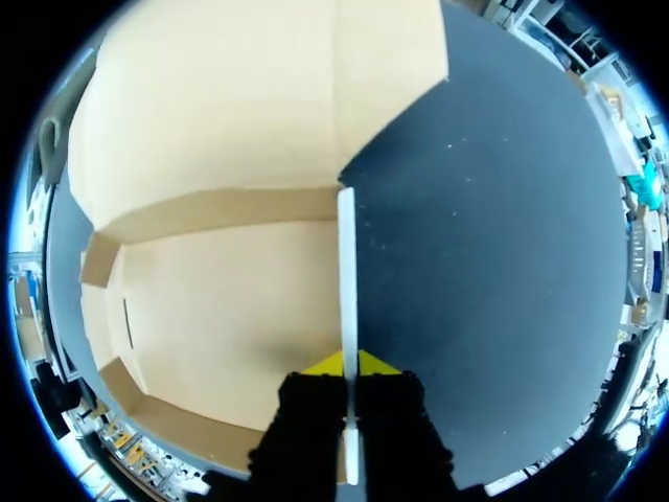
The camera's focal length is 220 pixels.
Query: How far is the spot at 352,433 from me, looking through this camera? Measure in centimetres. Reply in plain English.
Result: Estimated at 8.1 centimetres.
Query: From the camera, how far is the spot at 482,175? Measure in centimetres. Reply in plain English.
Result: Roughly 11.4 centimetres.
Query: What's the range from the camera to the spot at 325,218? Measure in centimetres. Reply in plain English.
Result: Depth: 9.9 centimetres.
Query: Please report how much more distance separates the camera from the spot at 444,337 than from the spot at 419,391. Measure in centimetres. Reply in plain English.
Result: The gap is 4.7 centimetres.
Query: Looking at this photo, is the spot at 350,214 or the spot at 297,269 farther from where the picture was taken? Reply in plain English.
Result: The spot at 297,269.
Query: If you measured straight from the spot at 297,269 to the spot at 350,214 with a ruler, what would you get? Measure in centimetres. Reply in plain English.
Result: My estimate is 4.4 centimetres.
